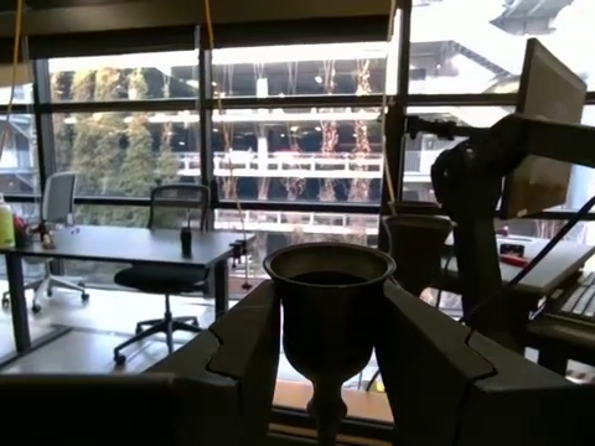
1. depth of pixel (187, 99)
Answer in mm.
Approx. 3293 mm.
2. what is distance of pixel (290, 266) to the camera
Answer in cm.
Approx. 11.4 cm.
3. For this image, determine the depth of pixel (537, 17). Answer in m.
Approx. 2.958 m.
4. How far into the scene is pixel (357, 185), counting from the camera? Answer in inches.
Approx. 126.7 in.
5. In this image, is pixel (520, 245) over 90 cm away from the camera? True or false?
True.
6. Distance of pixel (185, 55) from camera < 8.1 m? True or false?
True.
